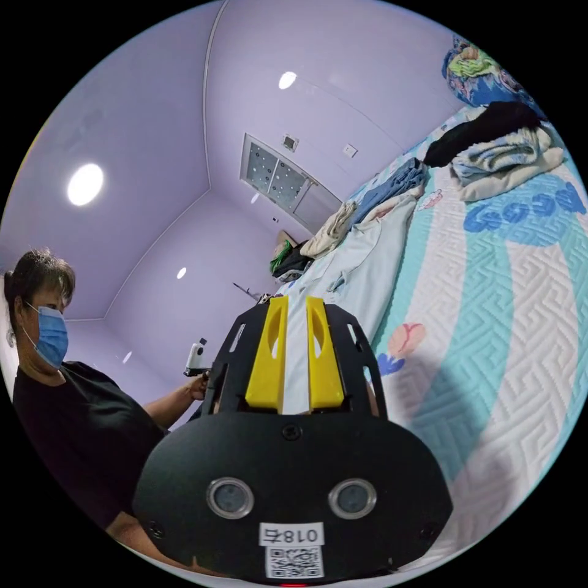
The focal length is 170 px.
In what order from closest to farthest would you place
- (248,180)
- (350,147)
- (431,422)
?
(431,422) → (350,147) → (248,180)

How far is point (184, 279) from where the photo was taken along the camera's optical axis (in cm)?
263.0

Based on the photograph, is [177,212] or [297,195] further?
[177,212]

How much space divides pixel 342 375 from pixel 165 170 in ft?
10.12

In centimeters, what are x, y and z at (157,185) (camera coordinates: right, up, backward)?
(-202.3, 167.7, -172.0)

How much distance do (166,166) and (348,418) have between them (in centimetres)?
307.6

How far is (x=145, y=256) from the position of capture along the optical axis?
2.42m

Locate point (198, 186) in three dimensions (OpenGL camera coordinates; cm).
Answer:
(-180.2, 211.5, -252.4)

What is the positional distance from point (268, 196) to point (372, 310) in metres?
2.60

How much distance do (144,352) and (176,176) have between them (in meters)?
2.97

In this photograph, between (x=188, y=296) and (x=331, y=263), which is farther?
(x=188, y=296)

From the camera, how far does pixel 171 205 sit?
228.5cm

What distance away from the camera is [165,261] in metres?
2.54

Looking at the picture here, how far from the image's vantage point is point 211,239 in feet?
9.21

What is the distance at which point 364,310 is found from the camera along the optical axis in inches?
11.83

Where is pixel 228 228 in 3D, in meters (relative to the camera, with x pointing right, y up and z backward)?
(-1.236, 1.333, -2.912)

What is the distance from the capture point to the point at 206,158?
6.856 feet

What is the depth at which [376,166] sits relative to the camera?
3.626ft

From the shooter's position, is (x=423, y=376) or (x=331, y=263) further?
(x=331, y=263)

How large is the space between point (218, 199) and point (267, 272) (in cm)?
180.4

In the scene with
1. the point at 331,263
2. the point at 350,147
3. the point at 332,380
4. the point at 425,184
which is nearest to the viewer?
the point at 332,380

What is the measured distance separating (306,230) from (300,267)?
171.3 cm

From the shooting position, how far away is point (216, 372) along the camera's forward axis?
69mm
